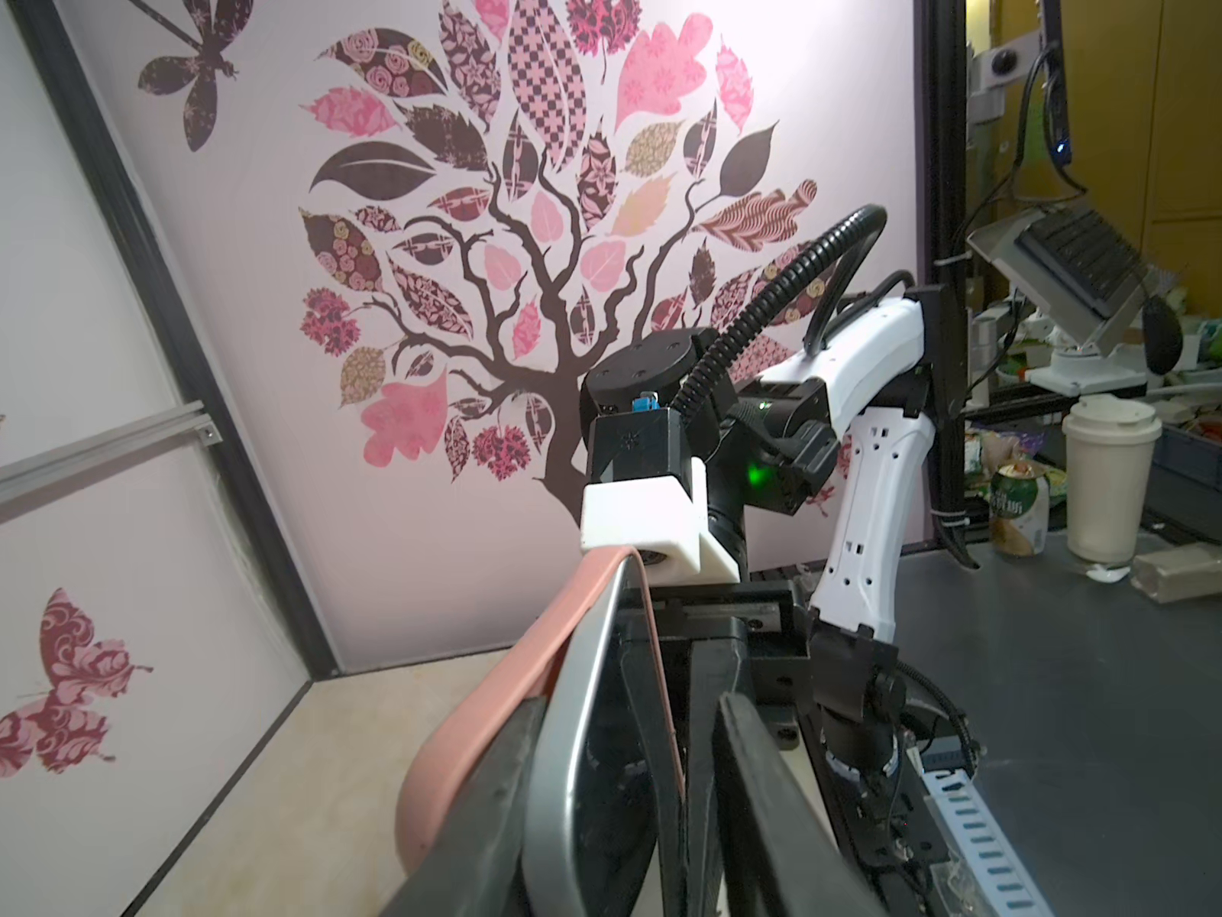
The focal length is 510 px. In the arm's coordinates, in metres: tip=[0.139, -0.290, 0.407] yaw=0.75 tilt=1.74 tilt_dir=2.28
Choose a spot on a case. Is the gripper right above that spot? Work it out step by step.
Case: pixel (474, 714)
Where the gripper would land: (625, 733)
Gap right in the picture ~ -0.022 m
Gap up in the picture ~ -0.006 m (as if seen from straight overhead; perspective puts the point's pixel above the landing spot)
Picture right, in the arm's axes = (cos(yaw), sin(yaw)) = (cos(0.75), sin(0.75)) = (0.732, 0.682)
Picture up, in the arm's axes = (-sin(yaw), cos(yaw)) = (-0.682, 0.732)
Move = gap right * picture right + gap up * picture up = -0.022 * (0.732, 0.682) + (-0.006) * (-0.682, 0.732) = (-0.012, -0.019) m
Target = tip + move = (0.139, -0.290) + (-0.012, -0.019) = (0.127, -0.309) m
Distance to move = sqrt((-0.012)**2 + (-0.019)**2) = 0.022 m
Lined up (within 0.02 m)? 0.022 >= 0.02, so no
